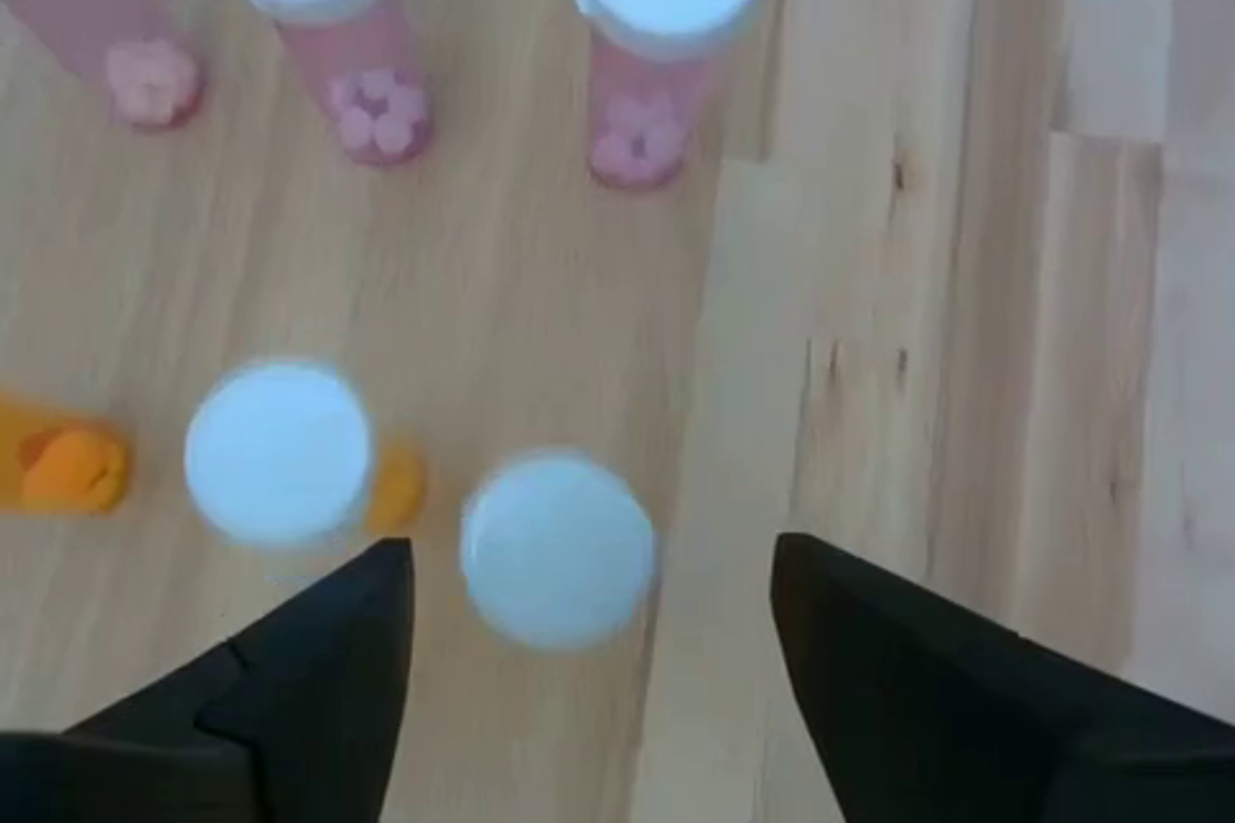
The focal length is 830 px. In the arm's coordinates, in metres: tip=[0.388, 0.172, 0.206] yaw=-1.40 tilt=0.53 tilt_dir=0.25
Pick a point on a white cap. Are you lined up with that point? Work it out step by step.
White cap: at (281, 434)
Where the gripper would land: (593, 574)
Gap right in the image ≈ -0.043 m
Gap up in the image ≈ 0.020 m
Image right, in the arm's axes = (cos(yaw), sin(yaw)) = (cos(-1.40), sin(-1.40)) = (0.170, -0.985)
Image up, in the arm's axes = (-sin(yaw), cos(yaw)) = (0.985, 0.170)
Move = gap right · image right + gap up · image up = -0.043 · (0.170, -0.985) + 0.020 · (0.985, 0.170) = (0.012, 0.046) m
Target = tip + move = (0.388, 0.172) + (0.012, 0.046) = (0.400, 0.218) m
Length of the move = √(0.012² + 0.046²) = 0.048 m
Lined up (within 0.02 m)? 0.048 ≥ 0.02, so no
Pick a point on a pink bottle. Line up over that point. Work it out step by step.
Pink bottle: at (370, 93)
Where the gripper would land: (593, 574)
Gap right in the image ≈ -0.041 m
Gap up in the image ≈ 0.095 m
Image right, in the arm's axes = (cos(yaw), sin(yaw)) = (cos(-1.40), sin(-1.40)) = (0.170, -0.985)
Image up, in the arm's axes = (-sin(yaw), cos(yaw)) = (0.985, 0.170)
Move = gap right · image right + gap up · image up = -0.041 · (0.170, -0.985) + 0.095 · (0.985, 0.170) = (0.087, 0.057) m
Target = tip + move = (0.388, 0.172) + (0.087, 0.057) = (0.475, 0.229) m
Length of the move = √(0.087² + 0.057²) = 0.104 m
Lined up before the move (within 0.02 m)? 0.104 ≥ 0.02, so no
